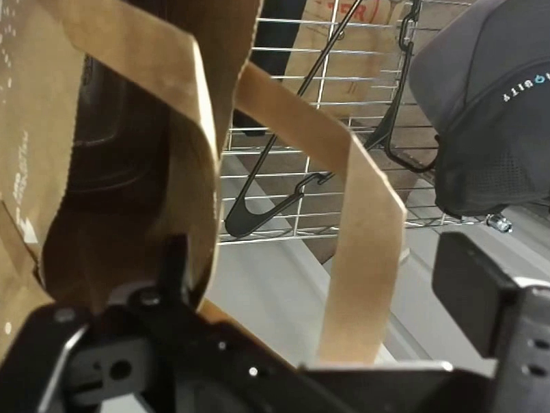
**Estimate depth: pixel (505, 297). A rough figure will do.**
13 centimetres

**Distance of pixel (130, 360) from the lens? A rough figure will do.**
11 centimetres

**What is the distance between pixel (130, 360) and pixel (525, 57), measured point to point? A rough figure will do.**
61 centimetres

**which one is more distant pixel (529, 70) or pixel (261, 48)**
Pixel (261, 48)

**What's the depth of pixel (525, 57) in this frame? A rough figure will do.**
59 centimetres

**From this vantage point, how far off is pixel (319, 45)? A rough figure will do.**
85 centimetres

